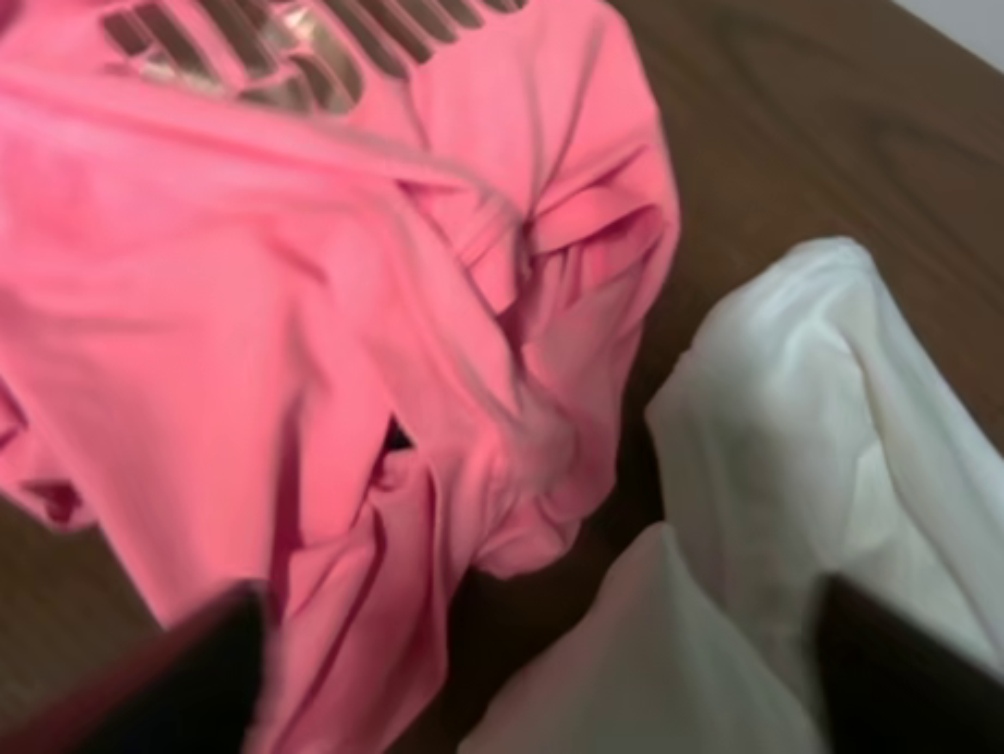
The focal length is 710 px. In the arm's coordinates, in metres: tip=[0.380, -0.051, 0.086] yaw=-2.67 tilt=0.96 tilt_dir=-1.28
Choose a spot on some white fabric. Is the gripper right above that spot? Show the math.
White fabric: pixel (839, 473)
Spot straight below the gripper: (435, 664)
Offset right in the image ≈ 0.117 m
Offset up in the image ≈ 0.055 m
Image right, in the arm's axes = (cos(yaw), sin(yaw)) = (cos(-2.67), sin(-2.67)) = (-0.891, -0.454)
Image up, in the arm's axes = (-sin(yaw), cos(yaw)) = (0.454, -0.891)
Move = offset right × image right + offset up × image up = 0.117 × (-0.891, -0.454) + 0.055 × (0.454, -0.891) = (-0.079, -0.102) m
Target = tip + move = (0.380, -0.051) + (-0.079, -0.102) = (0.301, -0.153) m
Length of the move = √((-0.079)² + (-0.102)²) = 0.129 m
Lined up (within 0.02 m)? 0.129 ≥ 0.02, so no
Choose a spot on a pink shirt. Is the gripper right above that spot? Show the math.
Pink shirt: pixel (253, 210)
Spot straight below the gripper: (435, 664)
Offset right in the image ≈ -0.056 m
Offset up in the image ≈ 0.102 m
Image right, in the arm's axes = (cos(yaw), sin(yaw)) = (cos(-2.67), sin(-2.67)) = (-0.891, -0.454)
Image up, in the arm's axes = (-sin(yaw), cos(yaw)) = (0.454, -0.891)
Move = offset right × image right + offset up × image up = -0.056 × (-0.891, -0.454) + 0.102 × (0.454, -0.891) = (0.096, -0.065) m
Target = tip + move = (0.380, -0.051) + (0.096, -0.065) = (0.476, -0.116) m
Length of the move = √(0.096² + (-0.065)²) = 0.116 m
Lined up (within 0.02 m)? 0.116 ≥ 0.02, so no
